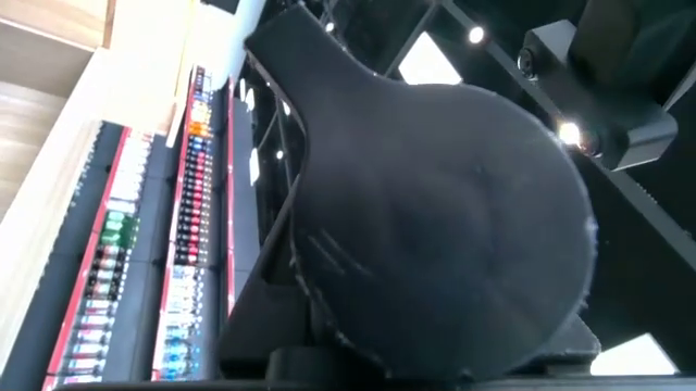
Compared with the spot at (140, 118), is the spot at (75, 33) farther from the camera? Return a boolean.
False
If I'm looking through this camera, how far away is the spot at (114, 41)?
80.8cm
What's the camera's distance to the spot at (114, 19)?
77.9cm
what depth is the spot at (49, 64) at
78.5cm
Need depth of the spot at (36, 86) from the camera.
80.7cm
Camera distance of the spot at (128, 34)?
80.6cm
